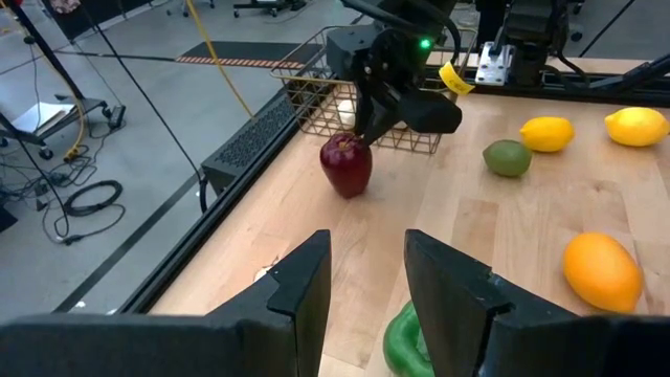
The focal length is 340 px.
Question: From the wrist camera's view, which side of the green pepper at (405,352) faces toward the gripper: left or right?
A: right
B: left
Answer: B: left

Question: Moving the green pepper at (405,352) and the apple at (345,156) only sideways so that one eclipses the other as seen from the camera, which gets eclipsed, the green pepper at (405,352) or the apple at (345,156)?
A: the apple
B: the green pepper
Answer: A: the apple

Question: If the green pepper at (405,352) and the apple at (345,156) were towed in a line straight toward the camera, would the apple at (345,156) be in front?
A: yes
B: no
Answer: B: no

